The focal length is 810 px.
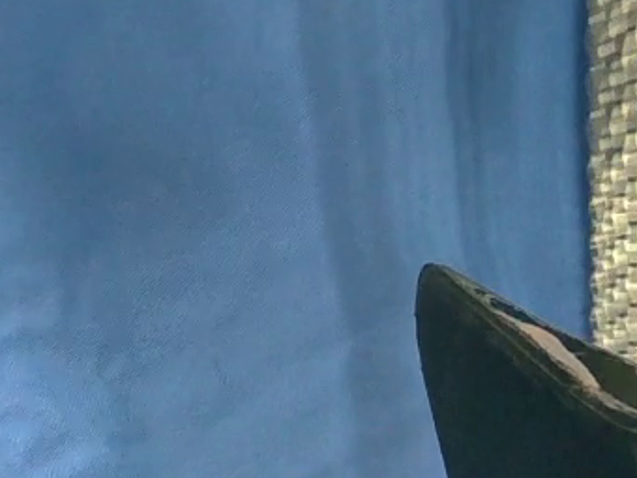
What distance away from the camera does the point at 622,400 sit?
93 millimetres

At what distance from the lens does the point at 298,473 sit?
0.716 feet

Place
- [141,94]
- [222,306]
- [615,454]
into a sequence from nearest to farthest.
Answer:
[615,454] → [141,94] → [222,306]

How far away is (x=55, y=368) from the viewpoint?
190 millimetres

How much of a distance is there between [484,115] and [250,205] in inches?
2.31

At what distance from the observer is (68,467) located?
0.656 feet

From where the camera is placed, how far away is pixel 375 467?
224 mm

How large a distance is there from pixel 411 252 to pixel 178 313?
0.191ft

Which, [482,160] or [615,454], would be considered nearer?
[615,454]

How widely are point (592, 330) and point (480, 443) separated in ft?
0.355

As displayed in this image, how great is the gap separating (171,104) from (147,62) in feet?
0.035

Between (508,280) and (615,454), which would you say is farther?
(508,280)

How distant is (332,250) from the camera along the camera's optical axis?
0.649 ft

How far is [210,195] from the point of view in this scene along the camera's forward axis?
185 millimetres

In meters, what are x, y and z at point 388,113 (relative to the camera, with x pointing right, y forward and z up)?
(0.015, 0.189, 0.029)

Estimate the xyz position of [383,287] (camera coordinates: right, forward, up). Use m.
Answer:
(0.015, 0.205, -0.012)

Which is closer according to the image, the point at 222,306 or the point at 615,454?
the point at 615,454

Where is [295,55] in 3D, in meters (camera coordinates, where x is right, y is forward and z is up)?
(-0.006, 0.179, 0.041)

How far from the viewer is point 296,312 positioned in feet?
0.660

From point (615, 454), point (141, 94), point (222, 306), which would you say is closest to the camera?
point (615, 454)

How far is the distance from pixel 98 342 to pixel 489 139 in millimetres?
105

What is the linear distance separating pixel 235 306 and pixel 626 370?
0.109m

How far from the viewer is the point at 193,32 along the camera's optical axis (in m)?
0.171
